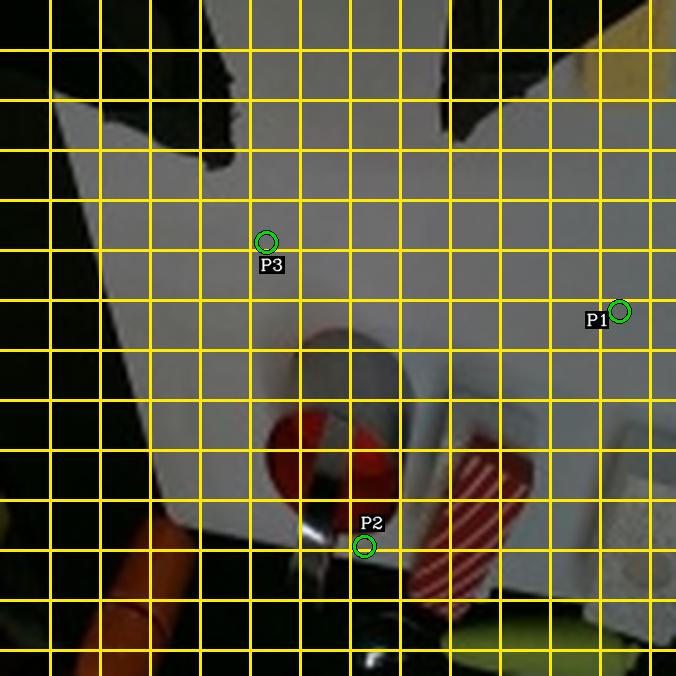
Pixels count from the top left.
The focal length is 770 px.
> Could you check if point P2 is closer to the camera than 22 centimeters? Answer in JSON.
{"result": false}
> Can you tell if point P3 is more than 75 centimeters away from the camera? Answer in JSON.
{"result": false}
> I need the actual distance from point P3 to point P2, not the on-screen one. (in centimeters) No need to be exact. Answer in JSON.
{"result_cm": 14}
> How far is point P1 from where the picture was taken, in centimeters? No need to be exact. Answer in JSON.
{"result_cm": 28}
